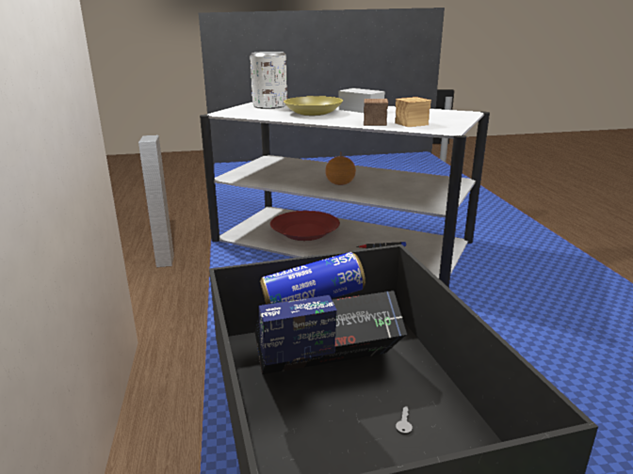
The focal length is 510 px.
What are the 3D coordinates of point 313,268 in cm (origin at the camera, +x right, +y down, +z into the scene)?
(-0.5, 4.1, 67.3)

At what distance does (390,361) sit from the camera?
2.367 ft

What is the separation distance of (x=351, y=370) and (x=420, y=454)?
0.16m

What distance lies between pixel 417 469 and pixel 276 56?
33.13 inches

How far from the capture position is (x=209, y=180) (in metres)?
1.05

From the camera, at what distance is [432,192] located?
97.8 cm

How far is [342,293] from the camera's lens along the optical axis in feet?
2.23

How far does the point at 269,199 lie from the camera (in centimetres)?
128.9

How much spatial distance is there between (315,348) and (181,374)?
131.9cm

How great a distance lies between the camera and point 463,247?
106.8cm

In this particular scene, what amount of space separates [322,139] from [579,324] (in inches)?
43.85

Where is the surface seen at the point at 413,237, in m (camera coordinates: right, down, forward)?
(0.211, 0.001, 1.117)

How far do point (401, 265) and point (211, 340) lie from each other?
0.32m

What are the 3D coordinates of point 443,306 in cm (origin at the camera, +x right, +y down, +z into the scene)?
(16.8, 9.2, 68.5)

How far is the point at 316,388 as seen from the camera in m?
0.67

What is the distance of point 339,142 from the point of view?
175.9cm

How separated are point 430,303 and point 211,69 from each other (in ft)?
3.88

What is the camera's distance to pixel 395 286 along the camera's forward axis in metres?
0.83
